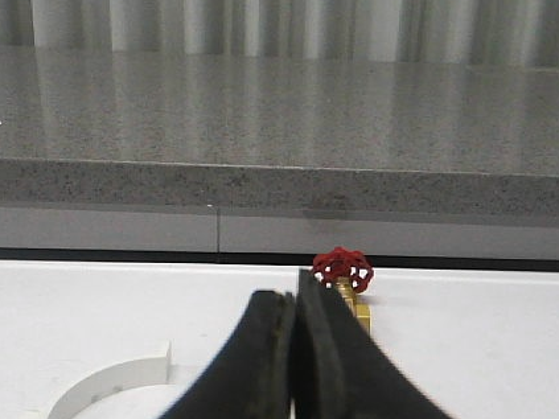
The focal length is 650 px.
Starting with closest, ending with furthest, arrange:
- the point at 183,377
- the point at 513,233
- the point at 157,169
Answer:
the point at 183,377
the point at 157,169
the point at 513,233

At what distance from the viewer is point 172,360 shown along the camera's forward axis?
0.467 m

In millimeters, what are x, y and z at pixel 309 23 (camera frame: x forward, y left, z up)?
(1105, -52, 321)

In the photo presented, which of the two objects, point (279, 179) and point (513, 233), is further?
point (513, 233)

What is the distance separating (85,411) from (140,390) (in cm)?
3.7

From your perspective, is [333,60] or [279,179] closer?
[279,179]

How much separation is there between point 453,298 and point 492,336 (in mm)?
59

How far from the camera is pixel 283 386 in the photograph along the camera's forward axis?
8.8 centimetres

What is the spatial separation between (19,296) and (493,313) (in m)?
0.388

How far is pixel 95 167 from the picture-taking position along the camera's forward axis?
563mm

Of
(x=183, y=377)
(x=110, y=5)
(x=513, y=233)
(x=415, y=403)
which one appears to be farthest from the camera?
(x=110, y=5)

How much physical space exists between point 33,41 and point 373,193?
0.840 m

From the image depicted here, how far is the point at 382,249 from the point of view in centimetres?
60.7

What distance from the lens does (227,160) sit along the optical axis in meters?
0.573

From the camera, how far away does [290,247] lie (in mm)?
606

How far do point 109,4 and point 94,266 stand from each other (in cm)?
67.2

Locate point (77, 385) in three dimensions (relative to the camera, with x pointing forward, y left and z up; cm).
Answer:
(41.5, 12.6, -10.9)

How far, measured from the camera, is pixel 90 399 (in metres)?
0.424

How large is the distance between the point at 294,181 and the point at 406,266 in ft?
0.460

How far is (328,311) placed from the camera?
4.41 inches

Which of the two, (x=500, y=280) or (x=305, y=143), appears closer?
(x=500, y=280)

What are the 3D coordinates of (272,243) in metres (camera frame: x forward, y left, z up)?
(0.605, 0.006, -0.032)

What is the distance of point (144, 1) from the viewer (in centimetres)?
111.1
